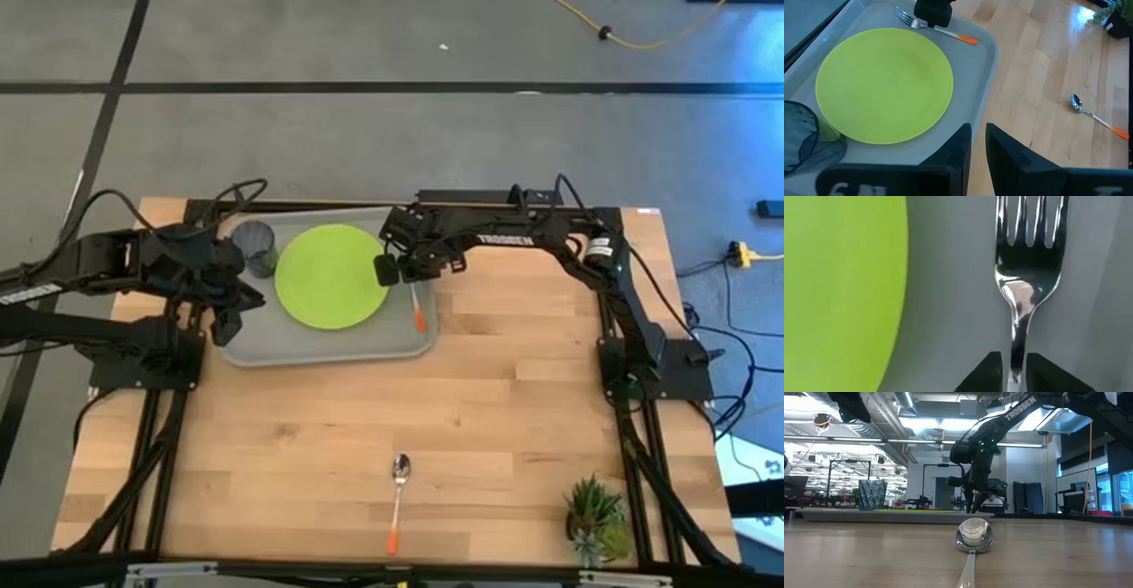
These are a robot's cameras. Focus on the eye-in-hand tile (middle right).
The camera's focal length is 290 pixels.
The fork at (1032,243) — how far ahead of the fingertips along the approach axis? 1.6 centimetres
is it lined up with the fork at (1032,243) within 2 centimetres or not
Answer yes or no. no
